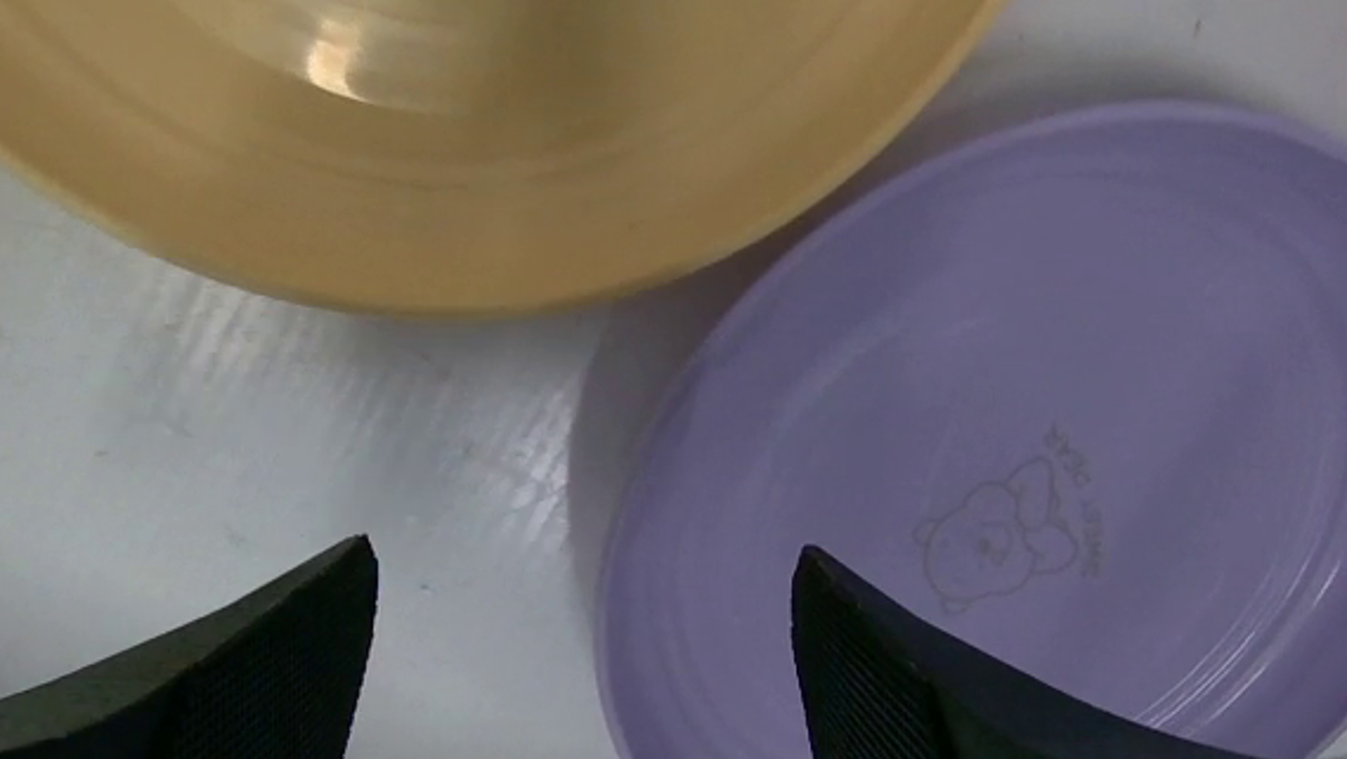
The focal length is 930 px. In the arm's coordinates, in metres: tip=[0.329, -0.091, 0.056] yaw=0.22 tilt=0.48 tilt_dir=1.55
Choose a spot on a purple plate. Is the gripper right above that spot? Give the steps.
Purple plate: pixel (1057, 386)
Going straight down, the gripper lands at: (561, 443)
Error right in the image ≈ 0.111 m
Error up in the image ≈ 0.008 m
Image right, in the arm's axes = (cos(yaw), sin(yaw)) = (cos(0.22), sin(0.22)) = (0.976, 0.218)
Image up, in the arm's axes = (-sin(yaw), cos(yaw)) = (-0.218, 0.976)
Move = error right × image right + error up × image up = 0.111 × (0.976, 0.218) + 0.008 × (-0.218, 0.976) = (0.107, 0.032) m
Target = tip + move = (0.329, -0.091) + (0.107, 0.032) = (0.436, -0.059) m
Distance to move = √(0.107² + 0.032²) = 0.112 m
Lined up (within 0.02 m)? 0.112 ≥ 0.02, so no
